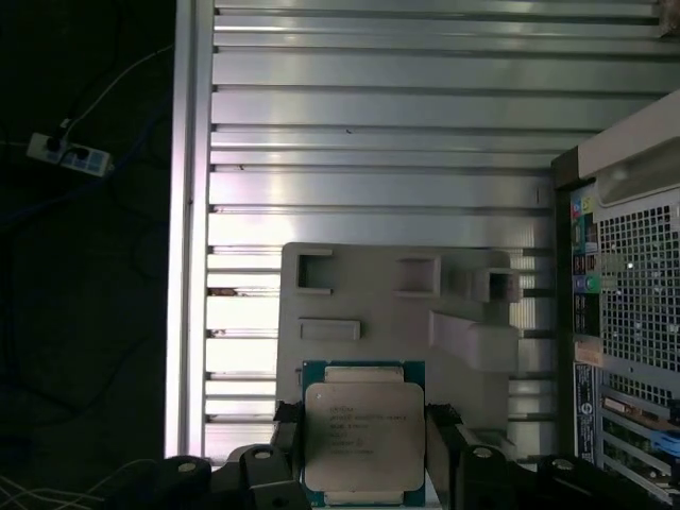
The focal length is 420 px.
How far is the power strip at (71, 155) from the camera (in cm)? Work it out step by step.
Physical span ≈ 24.0 cm
Endpoints: (29, 144), (111, 166)
Apparent span = √((111 − 29)² + (166 − 144)²) = 85 px
Depth = focal length × physical span / apparent span = 420 × 24.0 / 85 = 118.6 cm
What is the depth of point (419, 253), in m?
0.365
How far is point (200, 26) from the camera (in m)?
0.412
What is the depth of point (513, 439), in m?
0.397
